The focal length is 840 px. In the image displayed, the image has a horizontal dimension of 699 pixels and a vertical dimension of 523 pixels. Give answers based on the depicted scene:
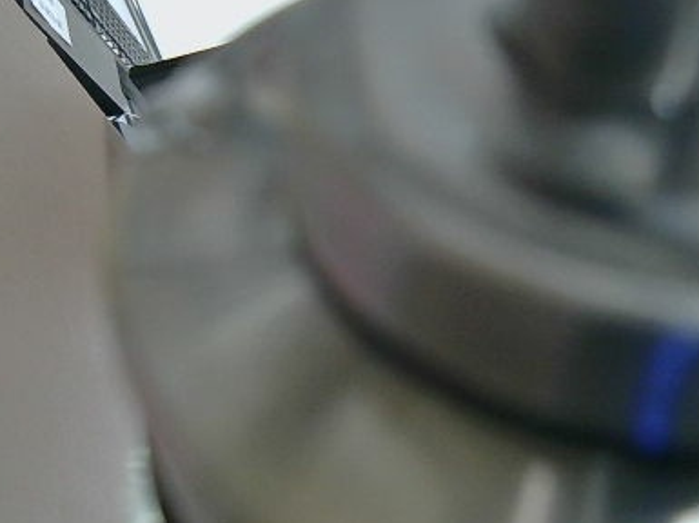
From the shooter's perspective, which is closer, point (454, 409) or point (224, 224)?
point (454, 409)

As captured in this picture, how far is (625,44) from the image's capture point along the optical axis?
235mm

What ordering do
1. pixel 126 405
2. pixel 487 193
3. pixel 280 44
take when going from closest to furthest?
1. pixel 487 193
2. pixel 280 44
3. pixel 126 405

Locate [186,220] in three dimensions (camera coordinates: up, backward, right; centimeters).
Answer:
(1.0, -20.9, -4.0)

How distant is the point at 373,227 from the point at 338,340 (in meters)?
0.030

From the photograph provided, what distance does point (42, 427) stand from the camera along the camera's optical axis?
51.9 centimetres

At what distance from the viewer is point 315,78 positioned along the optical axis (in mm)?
233

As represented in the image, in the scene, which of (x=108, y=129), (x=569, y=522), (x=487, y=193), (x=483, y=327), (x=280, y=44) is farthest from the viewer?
(x=108, y=129)

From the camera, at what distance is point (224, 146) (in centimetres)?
22.9

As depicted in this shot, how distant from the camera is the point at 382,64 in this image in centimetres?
23.4

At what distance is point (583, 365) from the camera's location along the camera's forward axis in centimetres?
18.0

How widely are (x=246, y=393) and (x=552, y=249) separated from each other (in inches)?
3.05

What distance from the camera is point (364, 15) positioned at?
0.248 m

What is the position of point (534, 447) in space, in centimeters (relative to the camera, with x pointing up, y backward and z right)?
(-3.7, -16.5, 3.7)

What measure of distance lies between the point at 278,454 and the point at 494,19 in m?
0.150

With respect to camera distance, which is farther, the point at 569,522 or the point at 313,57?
the point at 313,57

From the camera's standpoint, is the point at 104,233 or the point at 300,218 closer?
the point at 300,218

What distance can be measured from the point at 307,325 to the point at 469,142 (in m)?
0.069

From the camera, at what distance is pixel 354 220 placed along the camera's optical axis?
0.651 ft

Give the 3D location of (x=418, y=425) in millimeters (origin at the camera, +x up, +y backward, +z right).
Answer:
(-33, -165, 14)

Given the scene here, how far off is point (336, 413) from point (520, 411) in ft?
0.131

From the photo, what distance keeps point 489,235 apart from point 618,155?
0.058 metres

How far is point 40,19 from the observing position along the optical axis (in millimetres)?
811
